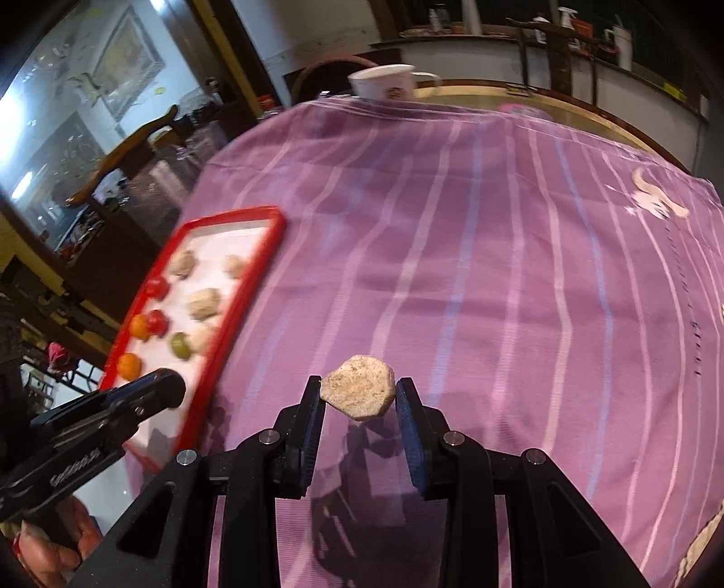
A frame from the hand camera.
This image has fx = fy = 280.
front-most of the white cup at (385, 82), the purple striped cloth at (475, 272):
the purple striped cloth
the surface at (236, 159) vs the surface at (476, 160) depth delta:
0.101 m
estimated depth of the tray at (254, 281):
0.252 m
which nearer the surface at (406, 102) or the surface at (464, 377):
the surface at (464, 377)
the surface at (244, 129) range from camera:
1.201 m
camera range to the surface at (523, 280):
0.186 m
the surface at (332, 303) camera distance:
0.223 m
